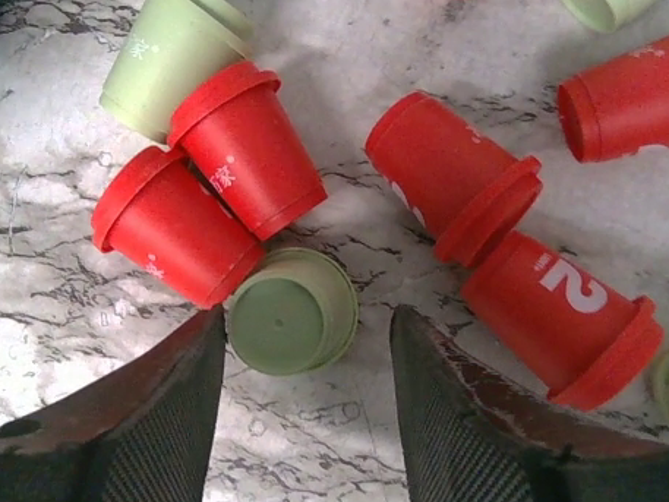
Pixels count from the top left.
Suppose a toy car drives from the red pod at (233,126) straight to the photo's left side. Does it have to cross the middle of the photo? no
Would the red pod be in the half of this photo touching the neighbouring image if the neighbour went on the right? no
